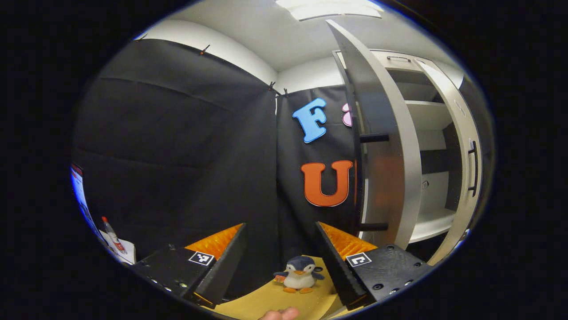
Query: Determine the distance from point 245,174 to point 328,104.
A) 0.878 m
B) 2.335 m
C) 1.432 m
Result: A)
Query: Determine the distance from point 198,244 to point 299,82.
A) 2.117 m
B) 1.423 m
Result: A)
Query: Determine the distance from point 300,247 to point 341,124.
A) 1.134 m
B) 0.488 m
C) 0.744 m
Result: A)
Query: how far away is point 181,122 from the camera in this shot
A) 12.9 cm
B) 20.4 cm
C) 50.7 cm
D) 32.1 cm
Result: C)
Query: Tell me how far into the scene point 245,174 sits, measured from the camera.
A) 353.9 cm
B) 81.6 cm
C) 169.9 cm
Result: B)
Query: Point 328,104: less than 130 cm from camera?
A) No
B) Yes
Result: B)
